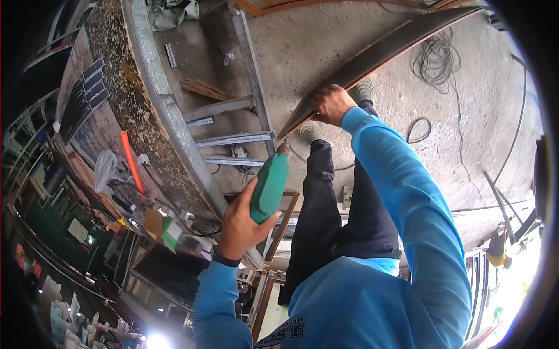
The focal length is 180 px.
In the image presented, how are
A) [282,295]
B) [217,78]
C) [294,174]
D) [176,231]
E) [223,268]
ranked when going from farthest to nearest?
1. [294,174]
2. [217,78]
3. [176,231]
4. [282,295]
5. [223,268]

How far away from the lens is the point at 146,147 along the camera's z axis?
1.178 feet

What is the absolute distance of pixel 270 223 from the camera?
14.16 inches

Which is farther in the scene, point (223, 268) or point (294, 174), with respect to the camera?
point (294, 174)

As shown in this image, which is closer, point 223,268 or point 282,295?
point 223,268

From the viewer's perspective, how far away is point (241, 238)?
337 mm

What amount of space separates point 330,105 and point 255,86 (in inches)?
21.71

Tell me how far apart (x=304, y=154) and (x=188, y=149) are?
0.93 meters

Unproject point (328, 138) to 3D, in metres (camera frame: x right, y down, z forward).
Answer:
(0.322, -0.252, 1.043)

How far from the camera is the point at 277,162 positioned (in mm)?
399

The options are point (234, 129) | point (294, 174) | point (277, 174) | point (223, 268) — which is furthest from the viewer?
point (294, 174)

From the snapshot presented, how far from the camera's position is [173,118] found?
0.32m

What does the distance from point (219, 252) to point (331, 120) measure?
1.292ft

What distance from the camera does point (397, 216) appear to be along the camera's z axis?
0.28 metres

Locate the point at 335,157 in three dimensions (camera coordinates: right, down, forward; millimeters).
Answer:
(403, -147, 1150)

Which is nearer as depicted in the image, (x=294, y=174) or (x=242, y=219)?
(x=242, y=219)

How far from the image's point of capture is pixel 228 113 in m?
1.11

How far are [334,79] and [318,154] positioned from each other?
1.413ft

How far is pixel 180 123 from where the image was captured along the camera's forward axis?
34.5 centimetres

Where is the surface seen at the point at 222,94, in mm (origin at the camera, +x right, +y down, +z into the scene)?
(-335, -536, 1009)

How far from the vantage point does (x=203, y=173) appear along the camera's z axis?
43.9 centimetres

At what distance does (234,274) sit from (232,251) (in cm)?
6.4

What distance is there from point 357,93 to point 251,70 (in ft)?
1.76
